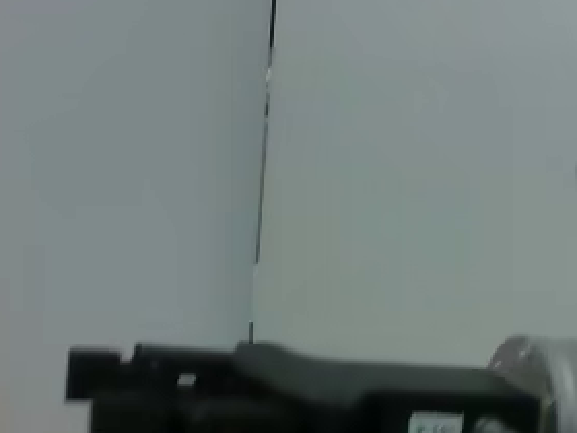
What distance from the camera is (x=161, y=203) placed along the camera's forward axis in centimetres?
82.3

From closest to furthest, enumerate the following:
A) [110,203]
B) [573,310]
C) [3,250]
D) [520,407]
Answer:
[520,407] → [3,250] → [110,203] → [573,310]

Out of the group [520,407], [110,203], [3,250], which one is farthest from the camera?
[110,203]

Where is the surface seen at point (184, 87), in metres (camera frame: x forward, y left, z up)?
(0.843, 0.070, 0.086)

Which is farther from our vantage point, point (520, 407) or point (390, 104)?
point (390, 104)

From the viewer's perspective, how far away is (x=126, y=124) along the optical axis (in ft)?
2.554

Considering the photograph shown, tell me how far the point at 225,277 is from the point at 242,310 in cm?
4.0

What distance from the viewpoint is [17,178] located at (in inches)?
26.61

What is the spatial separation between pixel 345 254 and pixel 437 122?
116 mm

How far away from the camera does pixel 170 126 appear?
2.715 feet

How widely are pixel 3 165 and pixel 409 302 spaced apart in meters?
0.350

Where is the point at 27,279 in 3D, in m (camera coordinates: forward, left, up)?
(0.687, 0.144, -0.035)

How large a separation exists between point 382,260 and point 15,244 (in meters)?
0.322

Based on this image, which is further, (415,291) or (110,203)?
(415,291)

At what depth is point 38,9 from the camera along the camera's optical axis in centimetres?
68.9

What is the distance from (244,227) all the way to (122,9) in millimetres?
228

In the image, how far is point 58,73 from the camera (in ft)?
2.323

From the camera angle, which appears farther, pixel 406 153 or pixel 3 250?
pixel 406 153

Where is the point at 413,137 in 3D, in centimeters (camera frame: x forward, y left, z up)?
(91.0, -8.8, 5.6)

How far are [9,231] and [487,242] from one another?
0.359m

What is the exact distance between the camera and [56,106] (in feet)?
2.326

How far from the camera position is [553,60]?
87.4 centimetres

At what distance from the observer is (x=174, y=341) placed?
0.844 m
